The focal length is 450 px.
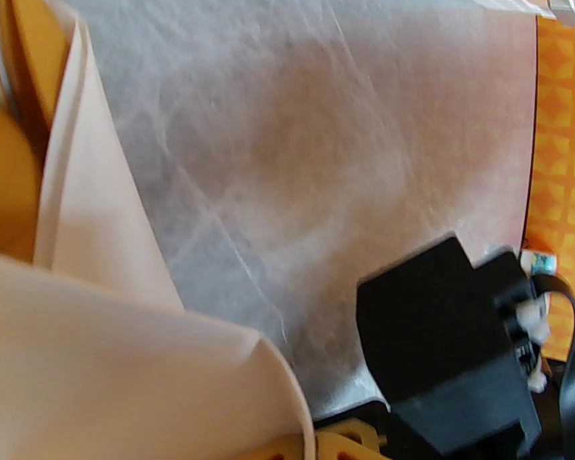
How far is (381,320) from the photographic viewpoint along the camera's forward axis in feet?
0.346

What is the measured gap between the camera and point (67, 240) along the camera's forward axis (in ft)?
0.276

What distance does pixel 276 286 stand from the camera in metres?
0.162

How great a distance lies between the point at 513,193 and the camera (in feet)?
1.540

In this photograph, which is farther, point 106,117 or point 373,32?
point 373,32

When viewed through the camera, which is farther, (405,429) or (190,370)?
(405,429)

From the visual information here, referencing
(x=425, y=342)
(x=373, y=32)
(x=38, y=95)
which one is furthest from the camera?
(x=373, y=32)

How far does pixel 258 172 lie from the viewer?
0.143 m

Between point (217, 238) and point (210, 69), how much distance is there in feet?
0.163

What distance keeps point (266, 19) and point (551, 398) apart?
18.1 cm

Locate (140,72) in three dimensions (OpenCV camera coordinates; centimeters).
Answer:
(-3.6, -3.8, 10.1)

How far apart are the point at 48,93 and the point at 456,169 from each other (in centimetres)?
26.9

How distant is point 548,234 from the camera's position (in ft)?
2.031

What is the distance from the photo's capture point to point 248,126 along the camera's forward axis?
134 mm

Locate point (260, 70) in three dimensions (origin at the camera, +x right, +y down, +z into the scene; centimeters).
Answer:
(-0.9, -4.9, 13.3)

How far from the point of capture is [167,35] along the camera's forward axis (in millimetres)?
104

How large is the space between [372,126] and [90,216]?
13.6cm

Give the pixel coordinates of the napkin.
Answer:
(87, 320)
